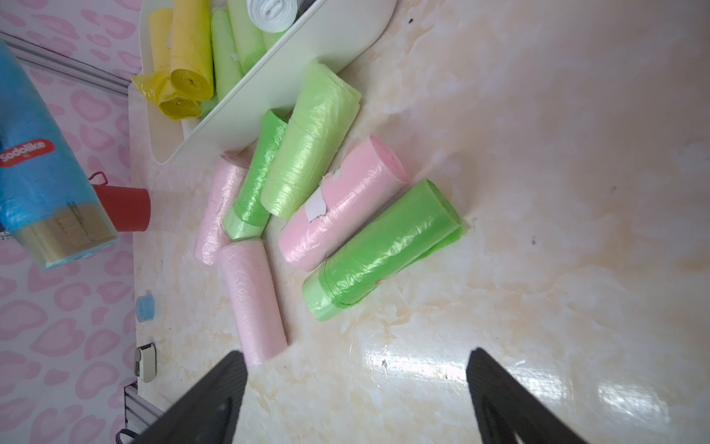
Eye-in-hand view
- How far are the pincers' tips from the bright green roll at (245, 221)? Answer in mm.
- 242 millimeters
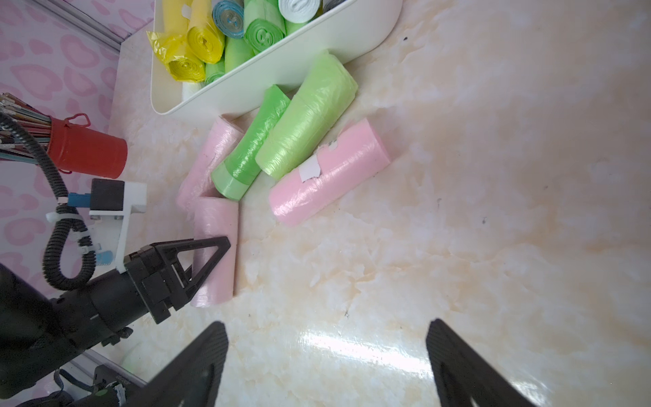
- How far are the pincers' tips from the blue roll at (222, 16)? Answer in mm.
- 347 millimeters
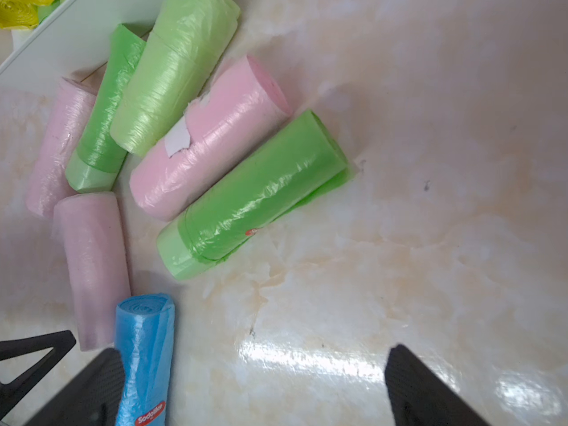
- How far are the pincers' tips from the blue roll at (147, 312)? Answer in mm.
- 181 millimeters
